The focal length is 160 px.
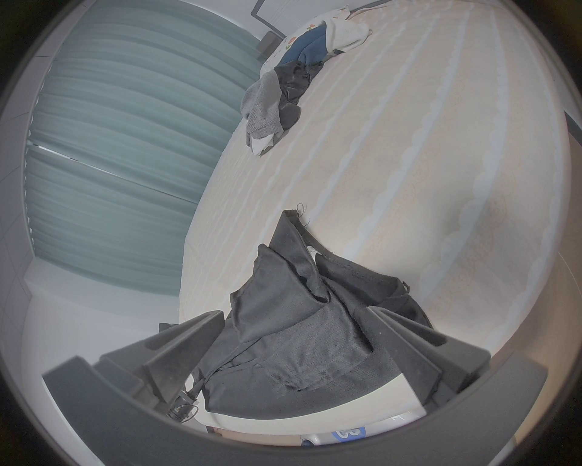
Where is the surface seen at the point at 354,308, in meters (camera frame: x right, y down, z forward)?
(0.054, 0.064, 0.120)

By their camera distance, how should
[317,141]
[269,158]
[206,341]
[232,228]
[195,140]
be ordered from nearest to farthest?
1. [206,341]
2. [317,141]
3. [269,158]
4. [232,228]
5. [195,140]

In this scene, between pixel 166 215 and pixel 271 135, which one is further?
pixel 166 215

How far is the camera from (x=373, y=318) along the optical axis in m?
0.078

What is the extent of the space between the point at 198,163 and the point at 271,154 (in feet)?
4.367

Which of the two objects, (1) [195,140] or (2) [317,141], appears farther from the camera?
(1) [195,140]

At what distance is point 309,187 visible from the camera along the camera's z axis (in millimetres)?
227

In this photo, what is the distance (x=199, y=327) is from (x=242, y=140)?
791 mm

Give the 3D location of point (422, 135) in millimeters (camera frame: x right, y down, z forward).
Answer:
(138, -103, 117)

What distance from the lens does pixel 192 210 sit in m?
1.512

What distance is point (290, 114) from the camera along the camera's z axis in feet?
1.018

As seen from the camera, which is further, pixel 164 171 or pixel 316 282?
pixel 164 171

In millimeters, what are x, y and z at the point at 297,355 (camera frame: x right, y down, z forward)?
(7, 129, 142)

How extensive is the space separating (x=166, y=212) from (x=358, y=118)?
1.848 m

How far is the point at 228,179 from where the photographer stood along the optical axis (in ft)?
2.036

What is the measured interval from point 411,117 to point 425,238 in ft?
0.468

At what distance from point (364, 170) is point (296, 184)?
0.385ft

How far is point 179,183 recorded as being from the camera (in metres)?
1.299

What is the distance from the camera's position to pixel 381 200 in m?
0.142

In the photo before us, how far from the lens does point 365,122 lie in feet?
0.579

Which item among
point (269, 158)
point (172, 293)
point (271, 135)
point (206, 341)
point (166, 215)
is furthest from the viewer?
point (172, 293)

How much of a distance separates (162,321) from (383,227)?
106.04 inches

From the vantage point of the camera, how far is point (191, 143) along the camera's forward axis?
1148mm
